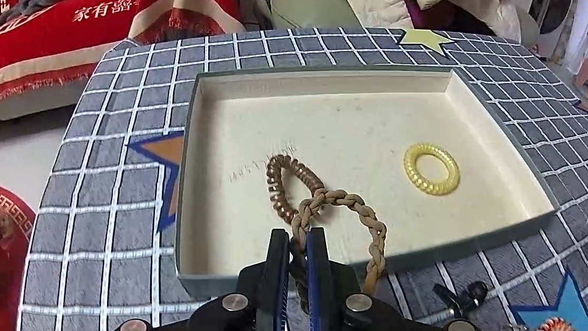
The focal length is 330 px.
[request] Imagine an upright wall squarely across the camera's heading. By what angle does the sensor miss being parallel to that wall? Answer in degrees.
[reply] 47°
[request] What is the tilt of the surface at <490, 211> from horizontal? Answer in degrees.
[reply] 1°
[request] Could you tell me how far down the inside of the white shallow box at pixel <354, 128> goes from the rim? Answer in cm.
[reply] 2.8 centimeters
